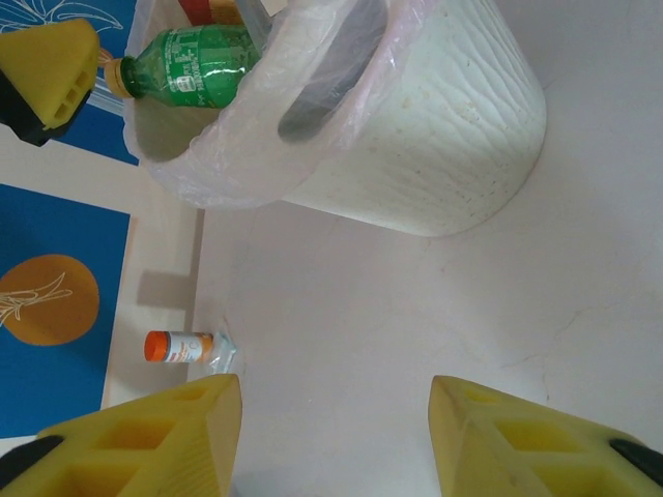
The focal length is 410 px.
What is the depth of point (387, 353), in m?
0.467
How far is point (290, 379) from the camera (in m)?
0.577
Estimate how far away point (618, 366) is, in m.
0.310
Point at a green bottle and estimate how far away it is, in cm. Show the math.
Location: (192, 66)
Edges: (181, 29), (181, 106)
Apparent size = 106 - 29 = 77 px
Actual size ~ 5.4 cm
Distance from the camera = focal length * actual size / apparent size = 410 * 5.4 / 77 = 28.8 cm
